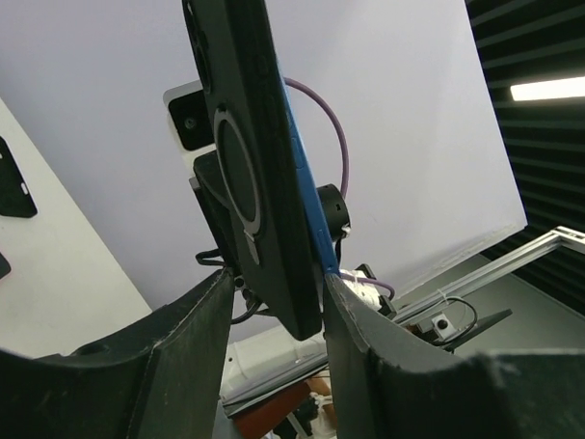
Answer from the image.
Before grasping the black case located at (229, 34), should you move the gripper right?
(a) No
(b) Yes
(a)
what depth is the black case located at (229, 34) at
(a) 11.4 centimeters
(b) 5.8 centimeters
(a)
